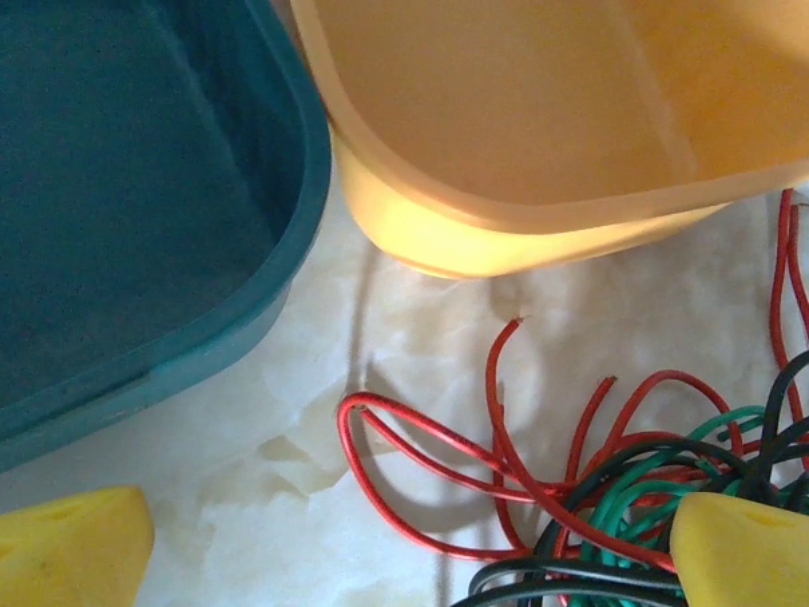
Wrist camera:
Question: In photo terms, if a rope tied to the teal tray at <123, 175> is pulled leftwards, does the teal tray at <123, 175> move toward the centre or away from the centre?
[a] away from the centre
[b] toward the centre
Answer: a

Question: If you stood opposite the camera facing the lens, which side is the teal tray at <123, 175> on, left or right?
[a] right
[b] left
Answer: a

